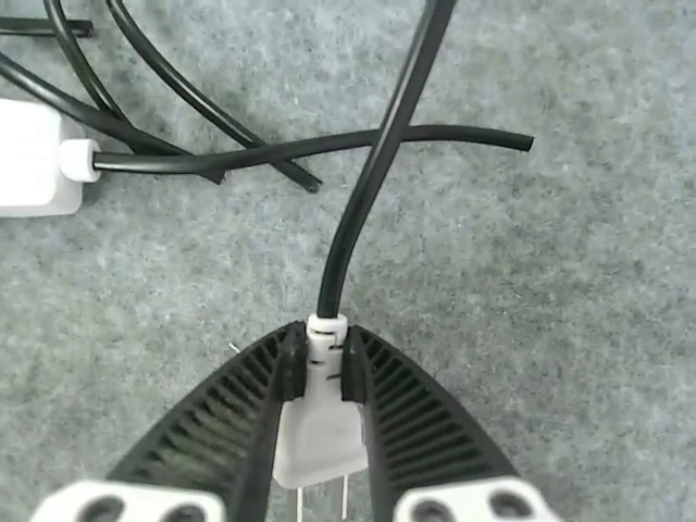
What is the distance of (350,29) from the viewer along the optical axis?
16.1 centimetres

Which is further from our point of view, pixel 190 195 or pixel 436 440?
pixel 190 195

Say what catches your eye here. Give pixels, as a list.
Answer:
- black cord [359, 203]

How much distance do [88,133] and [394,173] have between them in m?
0.10

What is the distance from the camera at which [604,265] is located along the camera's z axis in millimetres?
162

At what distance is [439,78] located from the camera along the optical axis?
163 mm

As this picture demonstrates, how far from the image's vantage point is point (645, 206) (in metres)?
0.17

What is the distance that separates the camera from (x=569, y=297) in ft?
0.52

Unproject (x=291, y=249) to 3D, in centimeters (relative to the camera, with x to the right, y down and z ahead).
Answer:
(-2.1, -0.4, 15.4)

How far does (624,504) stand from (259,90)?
0.575ft

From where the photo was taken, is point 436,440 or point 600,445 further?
point 600,445

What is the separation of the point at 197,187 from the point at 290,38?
0.06m

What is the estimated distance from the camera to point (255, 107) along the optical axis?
0.514 feet

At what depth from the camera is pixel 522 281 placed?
0.522 ft

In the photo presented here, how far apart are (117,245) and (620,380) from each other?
0.536 ft

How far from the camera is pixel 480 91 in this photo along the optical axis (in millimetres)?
163

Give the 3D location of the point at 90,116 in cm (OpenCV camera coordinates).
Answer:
(-7.3, -3.9, 13.4)

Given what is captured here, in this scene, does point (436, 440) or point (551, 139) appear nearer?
point (436, 440)
